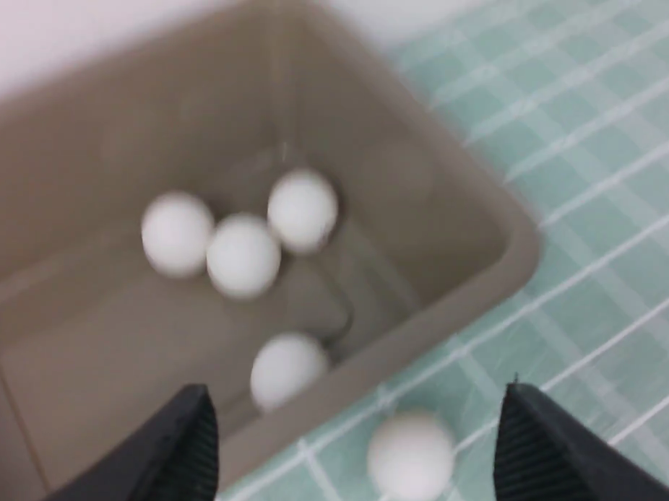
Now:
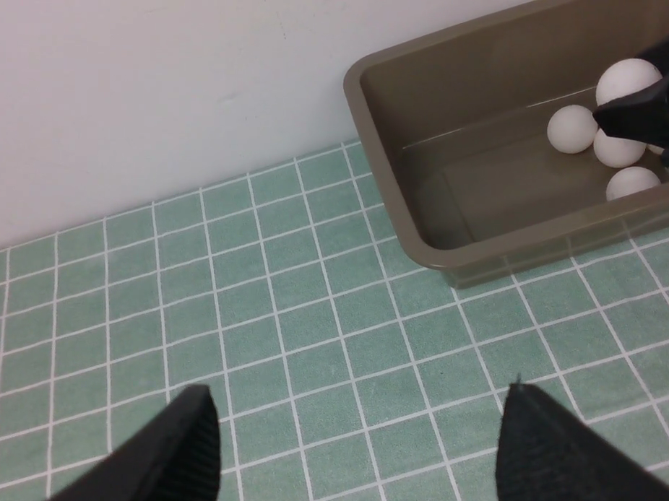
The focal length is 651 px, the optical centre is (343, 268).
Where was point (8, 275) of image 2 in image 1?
out of view
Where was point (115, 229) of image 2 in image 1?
out of view
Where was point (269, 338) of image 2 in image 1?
out of view
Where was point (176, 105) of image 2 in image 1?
out of view
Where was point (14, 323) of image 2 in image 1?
out of view
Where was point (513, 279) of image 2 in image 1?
out of view
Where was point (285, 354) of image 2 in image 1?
out of view
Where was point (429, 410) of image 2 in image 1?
out of view
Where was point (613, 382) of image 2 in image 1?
out of view
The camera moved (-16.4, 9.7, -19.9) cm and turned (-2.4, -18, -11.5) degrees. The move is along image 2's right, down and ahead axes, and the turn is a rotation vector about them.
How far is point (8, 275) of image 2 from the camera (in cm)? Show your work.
In image 1: out of view, so can't triangulate
Depth by eye: about 62.4 cm
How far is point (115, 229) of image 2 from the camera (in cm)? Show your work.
In image 1: out of view, so can't triangulate
Depth by eye: about 63.2 cm
